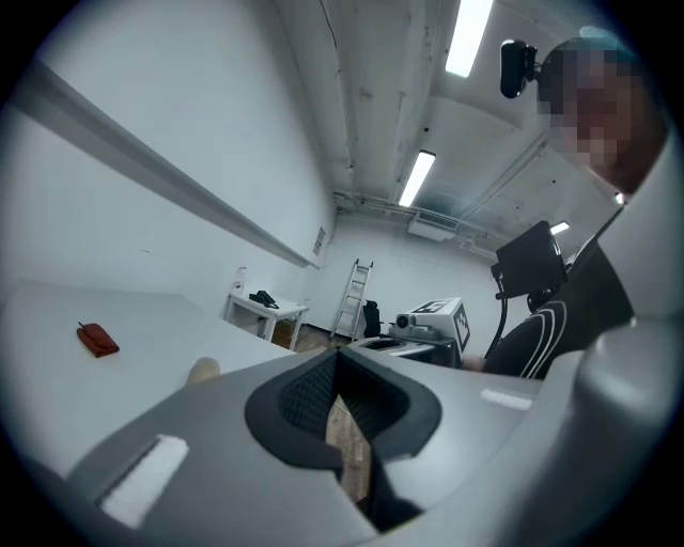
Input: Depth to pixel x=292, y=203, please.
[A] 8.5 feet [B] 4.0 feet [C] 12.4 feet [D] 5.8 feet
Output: [D]
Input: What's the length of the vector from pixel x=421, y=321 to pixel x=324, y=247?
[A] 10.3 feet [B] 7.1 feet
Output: [A]
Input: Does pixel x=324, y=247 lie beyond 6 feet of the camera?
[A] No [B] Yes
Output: [B]
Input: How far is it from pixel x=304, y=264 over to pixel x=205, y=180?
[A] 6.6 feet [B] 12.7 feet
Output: [A]
